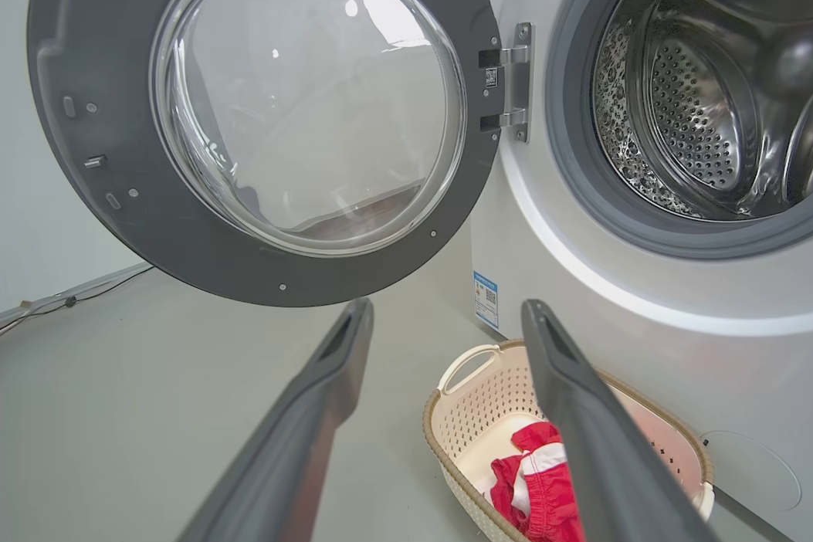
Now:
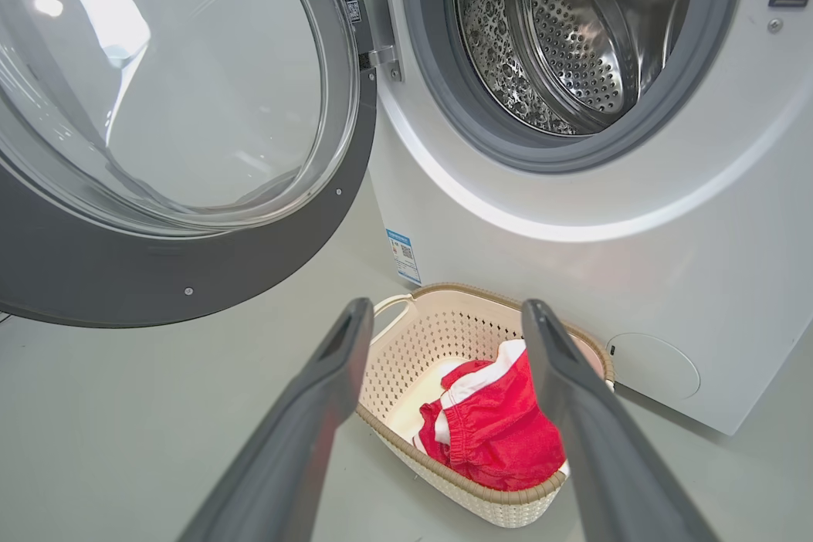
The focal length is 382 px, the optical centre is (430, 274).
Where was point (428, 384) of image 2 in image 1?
[498, 436]
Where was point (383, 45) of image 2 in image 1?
[514, 108]
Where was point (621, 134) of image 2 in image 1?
[762, 236]
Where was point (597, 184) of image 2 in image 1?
[722, 277]
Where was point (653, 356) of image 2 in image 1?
[752, 461]
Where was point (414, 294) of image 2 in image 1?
[501, 346]
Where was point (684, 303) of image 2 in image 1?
[801, 416]
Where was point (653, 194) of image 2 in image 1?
[787, 300]
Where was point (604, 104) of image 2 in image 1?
[714, 179]
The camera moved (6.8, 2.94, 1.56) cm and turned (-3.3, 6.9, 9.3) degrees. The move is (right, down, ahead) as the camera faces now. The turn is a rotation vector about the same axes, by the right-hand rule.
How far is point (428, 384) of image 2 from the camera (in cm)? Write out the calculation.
Same point in image 1: (498, 436)
Lens distortion: small
With the camera's turn undone = (498, 436) rotated by (3.3, -6.9, -9.3) degrees = (473, 399)
Parallax in x = 473 - 428 = 45 px
Pixels from centre = 473 - 430 = 43 px
Depth = (focal length * move right - pixels from centre * move ahead) / parallax = (382 * 6.8 - 43 * 1.56) / 45 = (2597.6 - 67.08) / 45 = 2530.52 / 45 = 56.2 cm
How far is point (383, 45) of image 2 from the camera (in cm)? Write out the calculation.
Same point in image 1: (514, 108)
Lens distortion: small
With the camera's turn undone = (514, 108) rotated by (3.3, -6.9, -9.3) degrees = (439, 76)
Parallax in x = 439 - 383 = 56 px
Pixels from centre = 439 - 430 = 9 px
Depth = (focal length * move right - pixels from centre * move ahead) / parallax = (382 * 6.8 - 9 * 1.56) / 56 = (2597.6 - 14.04) / 56 = 2583.56 / 56 = 46.1 cm
